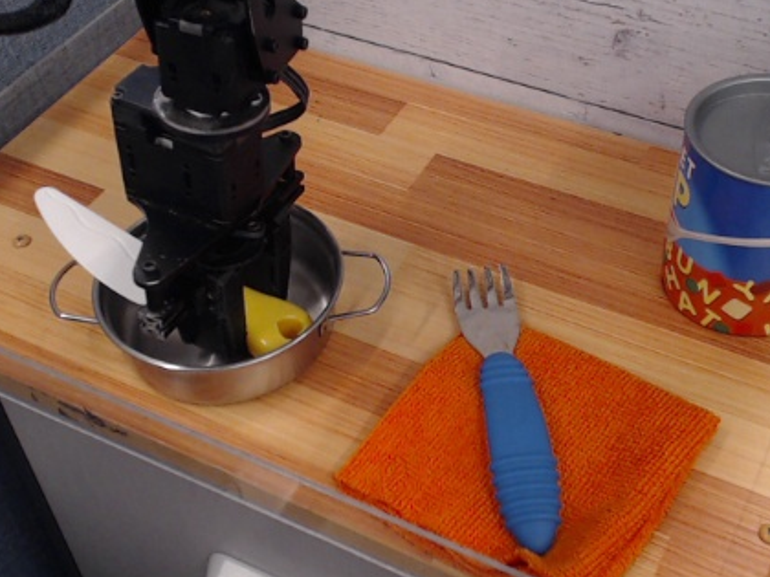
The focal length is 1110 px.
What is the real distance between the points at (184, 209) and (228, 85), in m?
0.060
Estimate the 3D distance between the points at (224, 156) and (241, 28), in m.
0.047
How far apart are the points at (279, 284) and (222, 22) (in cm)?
13.0
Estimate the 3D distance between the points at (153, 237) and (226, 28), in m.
0.085
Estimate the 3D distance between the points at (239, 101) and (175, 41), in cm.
2.9
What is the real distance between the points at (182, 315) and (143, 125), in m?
0.070
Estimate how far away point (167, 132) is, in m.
0.392
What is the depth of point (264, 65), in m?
0.375
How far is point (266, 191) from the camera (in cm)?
42.8
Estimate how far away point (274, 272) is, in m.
0.454
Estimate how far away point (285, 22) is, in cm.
38.3
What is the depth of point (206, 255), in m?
0.411
